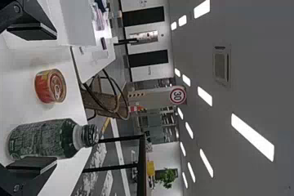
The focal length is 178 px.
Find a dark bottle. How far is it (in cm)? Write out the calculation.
Pixel: (41, 139)
Opposite edges: (8, 139), (99, 138)
Span in pixels = sqrt((99 - 8)^2 + (139 - 138)^2) = 91 px
Physical span: about 13.9 cm
Distance from the camera = focal length * physical span / span in pixels = 178 * 13.9 / 91 = 27.2 cm
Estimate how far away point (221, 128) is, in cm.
419.1
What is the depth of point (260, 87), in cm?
260.2
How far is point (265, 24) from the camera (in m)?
2.336
